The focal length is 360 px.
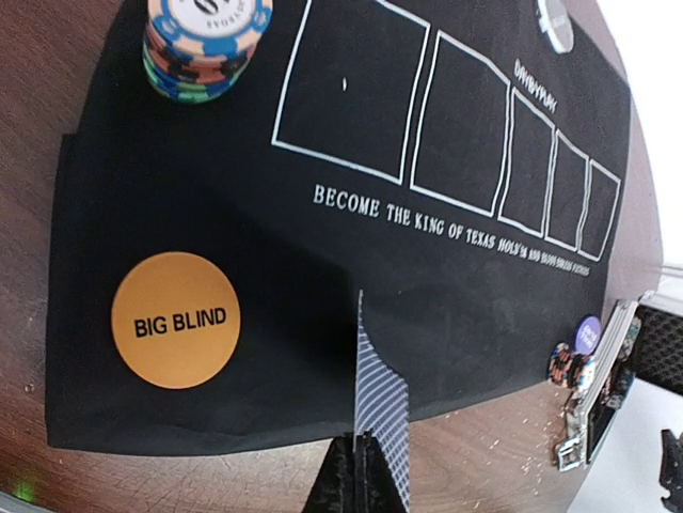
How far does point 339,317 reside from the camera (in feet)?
0.53

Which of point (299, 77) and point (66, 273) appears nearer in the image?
point (66, 273)

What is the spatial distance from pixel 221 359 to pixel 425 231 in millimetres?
118

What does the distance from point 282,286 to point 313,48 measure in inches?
4.09

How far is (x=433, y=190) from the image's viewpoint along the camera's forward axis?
7.29 inches

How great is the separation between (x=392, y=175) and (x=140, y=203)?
0.370ft

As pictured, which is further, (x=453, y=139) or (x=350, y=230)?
(x=453, y=139)

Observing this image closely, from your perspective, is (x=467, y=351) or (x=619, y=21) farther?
(x=619, y=21)

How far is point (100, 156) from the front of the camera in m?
0.10

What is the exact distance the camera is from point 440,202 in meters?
0.19

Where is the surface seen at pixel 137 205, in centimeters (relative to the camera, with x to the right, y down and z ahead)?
(-7.7, -2.2, 11.1)

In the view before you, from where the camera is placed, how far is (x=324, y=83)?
0.14m

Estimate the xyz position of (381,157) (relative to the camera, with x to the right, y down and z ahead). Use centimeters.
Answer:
(1.4, -5.2, 16.4)

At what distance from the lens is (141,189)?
0.365 ft

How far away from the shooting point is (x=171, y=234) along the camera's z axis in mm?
119

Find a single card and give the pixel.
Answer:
(382, 406)

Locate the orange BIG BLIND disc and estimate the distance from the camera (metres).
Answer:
[176,319], 0.115 metres

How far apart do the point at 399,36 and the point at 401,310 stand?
5.59 inches

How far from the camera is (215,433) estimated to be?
13.7 cm
